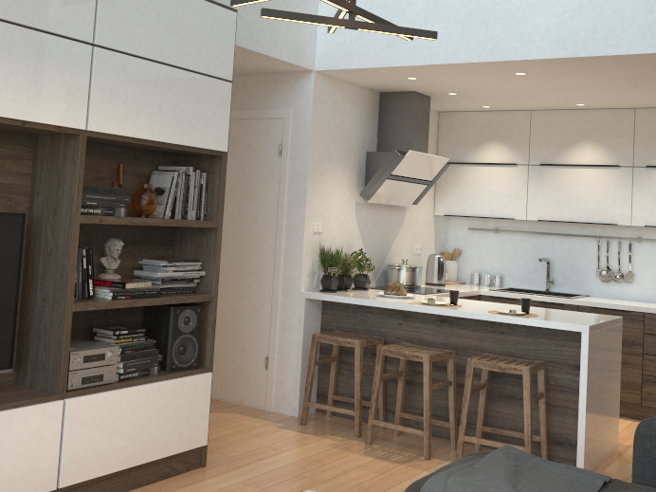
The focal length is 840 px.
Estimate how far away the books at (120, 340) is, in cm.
422.8
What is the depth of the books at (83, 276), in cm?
395.6
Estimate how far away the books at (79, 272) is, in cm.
392.5
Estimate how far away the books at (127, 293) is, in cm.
416.2
